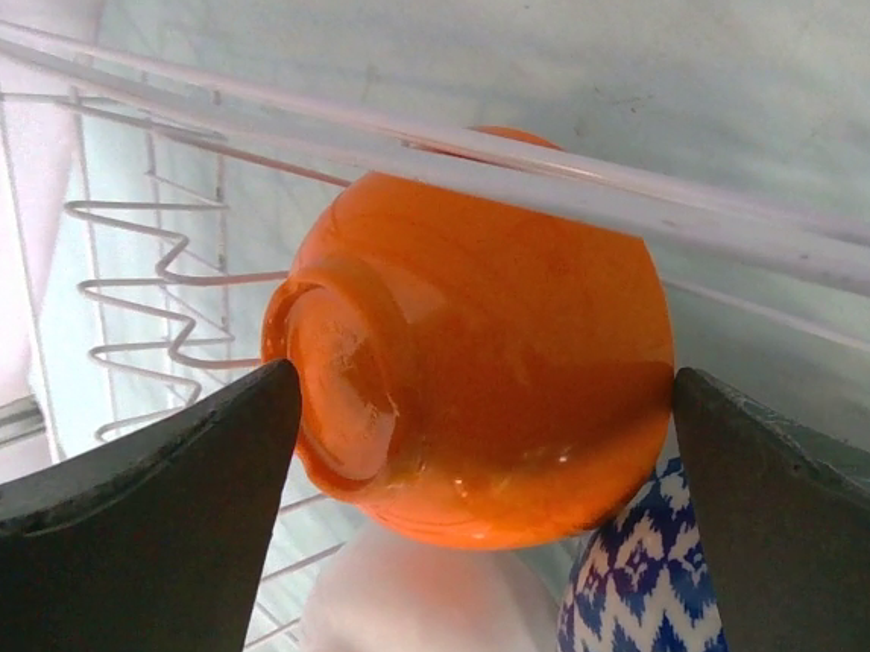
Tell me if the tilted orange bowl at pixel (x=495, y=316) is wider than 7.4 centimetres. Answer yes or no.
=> Yes.
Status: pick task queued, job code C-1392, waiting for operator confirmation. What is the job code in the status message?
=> C-1392
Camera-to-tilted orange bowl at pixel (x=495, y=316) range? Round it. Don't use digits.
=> Thirteen centimetres.
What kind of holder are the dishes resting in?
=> A wire dish rack
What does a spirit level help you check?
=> Whether a surface is level
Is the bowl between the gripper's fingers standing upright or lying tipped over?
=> It is tipped over on its side, with its base showing.
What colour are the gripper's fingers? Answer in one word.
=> Black
